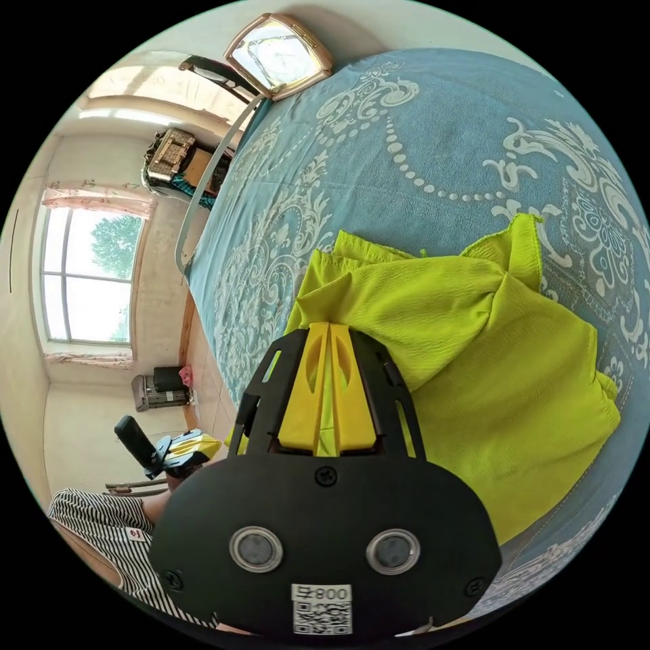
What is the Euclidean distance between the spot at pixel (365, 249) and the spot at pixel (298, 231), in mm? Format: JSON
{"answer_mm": 195}
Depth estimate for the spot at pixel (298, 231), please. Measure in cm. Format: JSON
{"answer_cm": 34.1}
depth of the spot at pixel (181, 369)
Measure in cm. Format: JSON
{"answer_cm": 378.6}
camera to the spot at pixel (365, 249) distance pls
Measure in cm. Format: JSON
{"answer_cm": 20.7}
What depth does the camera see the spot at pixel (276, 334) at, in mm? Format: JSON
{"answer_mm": 356}
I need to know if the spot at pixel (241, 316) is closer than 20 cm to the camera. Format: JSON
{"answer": false}
